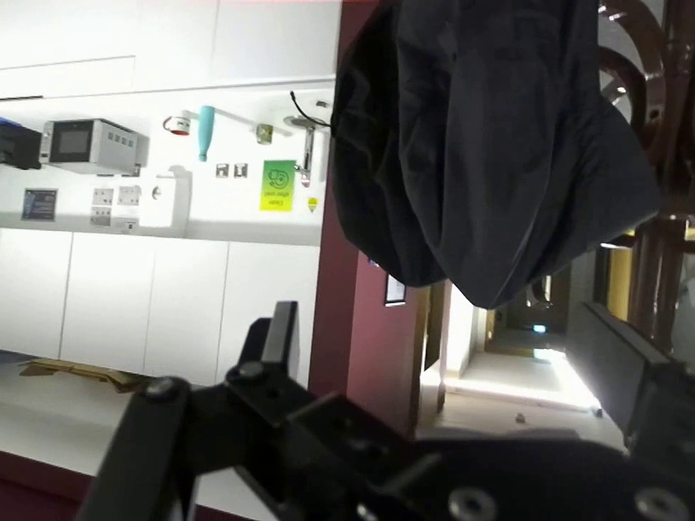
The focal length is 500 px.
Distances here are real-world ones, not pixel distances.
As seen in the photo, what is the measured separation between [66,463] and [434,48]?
269.7 cm

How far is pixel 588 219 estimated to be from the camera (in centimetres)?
36.4

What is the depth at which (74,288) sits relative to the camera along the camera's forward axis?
2.786 m

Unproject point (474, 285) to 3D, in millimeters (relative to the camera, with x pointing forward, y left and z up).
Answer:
(350, -89, -18)

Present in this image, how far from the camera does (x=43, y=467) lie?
2341mm

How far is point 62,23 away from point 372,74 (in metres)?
2.745

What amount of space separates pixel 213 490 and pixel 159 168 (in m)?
1.850

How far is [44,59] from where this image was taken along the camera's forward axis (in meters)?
2.606

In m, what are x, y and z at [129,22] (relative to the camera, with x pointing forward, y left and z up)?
(2.438, 1.082, 1.183)

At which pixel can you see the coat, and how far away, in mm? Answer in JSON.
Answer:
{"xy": [496, 144], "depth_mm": 303}

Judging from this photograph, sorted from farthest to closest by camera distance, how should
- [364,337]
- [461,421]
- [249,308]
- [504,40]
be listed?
[461,421]
[249,308]
[364,337]
[504,40]

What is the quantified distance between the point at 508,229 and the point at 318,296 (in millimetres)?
1681

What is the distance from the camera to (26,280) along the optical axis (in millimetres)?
2903

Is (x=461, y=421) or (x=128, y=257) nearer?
(x=128, y=257)

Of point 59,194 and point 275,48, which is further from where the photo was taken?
point 59,194

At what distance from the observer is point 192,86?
227.4cm

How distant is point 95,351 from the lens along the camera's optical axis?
2.690m

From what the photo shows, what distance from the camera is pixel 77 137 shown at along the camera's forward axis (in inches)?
107.74
